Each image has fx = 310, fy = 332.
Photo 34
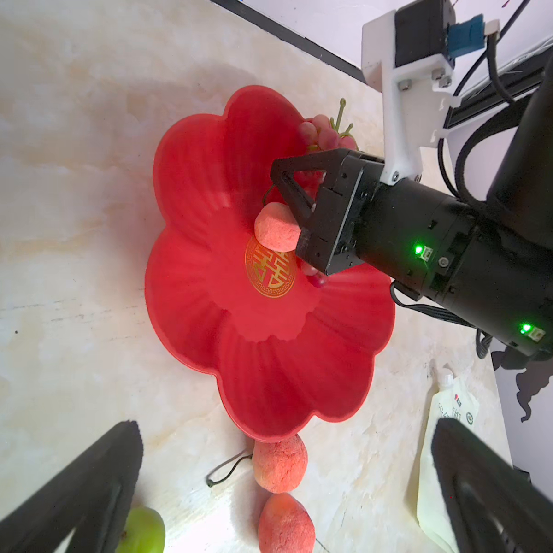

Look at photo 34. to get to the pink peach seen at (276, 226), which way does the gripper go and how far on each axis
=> Left by 0 in / up by 0 in / forward by 7 in.
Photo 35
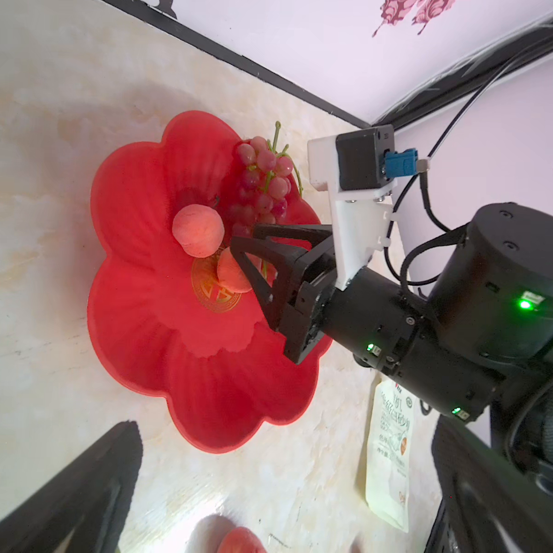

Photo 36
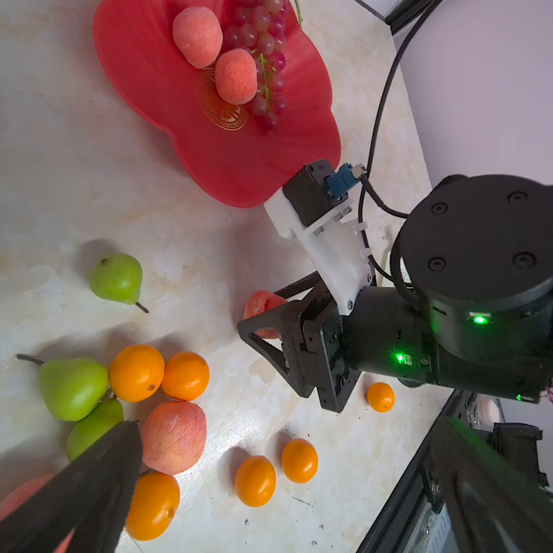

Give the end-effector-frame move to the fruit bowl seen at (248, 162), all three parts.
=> Left by 1 in / up by 1 in / forward by 11 in.
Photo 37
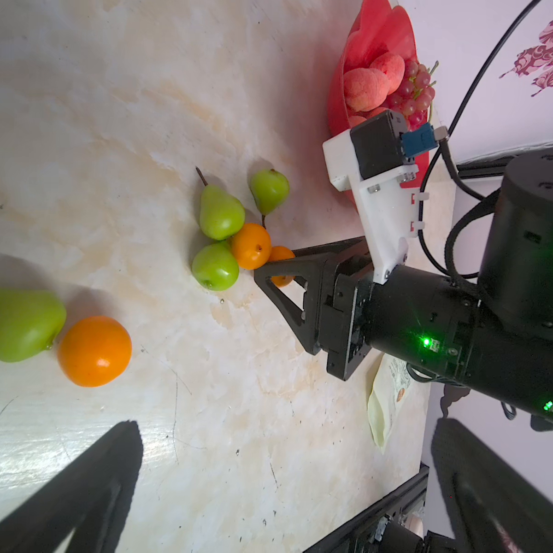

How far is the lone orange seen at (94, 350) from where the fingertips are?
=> 4 in.
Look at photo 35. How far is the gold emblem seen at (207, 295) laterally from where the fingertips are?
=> Left by 3 in.
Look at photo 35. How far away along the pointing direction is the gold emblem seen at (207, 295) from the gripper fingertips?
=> 7 in.
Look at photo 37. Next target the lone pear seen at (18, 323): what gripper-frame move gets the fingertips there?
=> Left by 4 in / up by 0 in / forward by 2 in.
